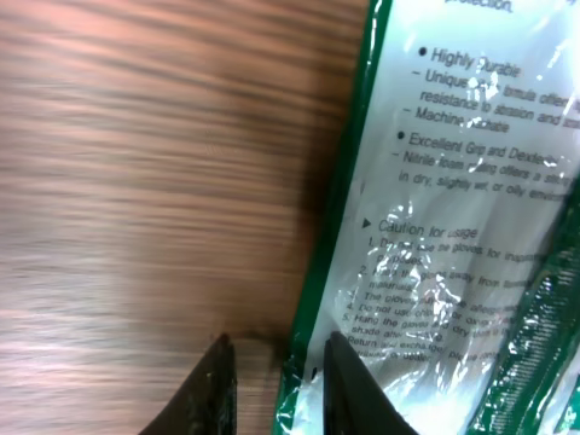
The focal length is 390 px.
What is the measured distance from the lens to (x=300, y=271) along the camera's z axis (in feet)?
0.310

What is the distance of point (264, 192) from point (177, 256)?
0.025 meters

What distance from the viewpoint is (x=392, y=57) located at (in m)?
0.079

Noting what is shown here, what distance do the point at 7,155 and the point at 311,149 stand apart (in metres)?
0.061

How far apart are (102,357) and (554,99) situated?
0.118 meters

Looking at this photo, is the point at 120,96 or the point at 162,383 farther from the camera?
the point at 162,383

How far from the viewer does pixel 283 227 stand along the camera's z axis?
9.0 cm

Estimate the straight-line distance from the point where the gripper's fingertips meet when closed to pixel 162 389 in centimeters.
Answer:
3.2

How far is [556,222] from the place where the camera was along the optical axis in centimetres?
9.2

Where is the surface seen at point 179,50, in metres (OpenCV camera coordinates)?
(-0.021, -0.032, 0.076)

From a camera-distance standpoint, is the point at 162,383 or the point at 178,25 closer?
the point at 178,25

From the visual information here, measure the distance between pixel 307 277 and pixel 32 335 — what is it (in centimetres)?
6.5

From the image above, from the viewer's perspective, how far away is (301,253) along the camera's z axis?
9.3 centimetres

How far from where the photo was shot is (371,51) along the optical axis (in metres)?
0.079

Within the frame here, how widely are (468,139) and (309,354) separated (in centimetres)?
6.2

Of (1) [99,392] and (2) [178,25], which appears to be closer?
(2) [178,25]

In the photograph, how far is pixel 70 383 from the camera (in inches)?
3.72

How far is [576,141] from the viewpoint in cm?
8.7

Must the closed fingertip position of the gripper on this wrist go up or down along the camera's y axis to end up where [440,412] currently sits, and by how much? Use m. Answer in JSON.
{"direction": "down", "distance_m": 0.018}

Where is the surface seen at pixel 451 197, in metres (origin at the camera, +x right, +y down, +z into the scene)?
(0.036, -0.004, 0.087)

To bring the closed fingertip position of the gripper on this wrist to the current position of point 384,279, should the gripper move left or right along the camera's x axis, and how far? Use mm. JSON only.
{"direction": "right", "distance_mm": 24}

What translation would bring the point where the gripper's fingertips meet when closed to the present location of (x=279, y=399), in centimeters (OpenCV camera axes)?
(0.0, 1.3, 0.6)

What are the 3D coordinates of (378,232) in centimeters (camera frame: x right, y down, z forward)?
(2.0, 0.3, 8.8)

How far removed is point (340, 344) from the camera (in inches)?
3.40

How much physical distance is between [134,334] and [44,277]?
0.024 meters
